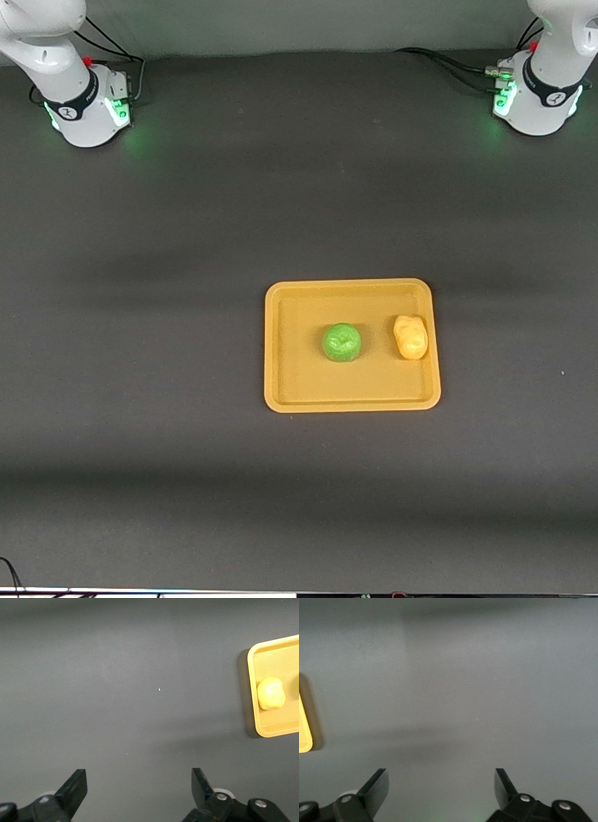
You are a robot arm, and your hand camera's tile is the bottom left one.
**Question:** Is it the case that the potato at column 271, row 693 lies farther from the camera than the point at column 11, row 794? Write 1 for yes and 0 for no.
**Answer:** 0

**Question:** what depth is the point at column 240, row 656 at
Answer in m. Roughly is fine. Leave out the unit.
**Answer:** 0.50

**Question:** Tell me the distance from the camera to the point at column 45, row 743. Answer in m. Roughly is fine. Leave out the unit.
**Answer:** 0.55

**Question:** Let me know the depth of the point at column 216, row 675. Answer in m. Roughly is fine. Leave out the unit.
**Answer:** 0.51

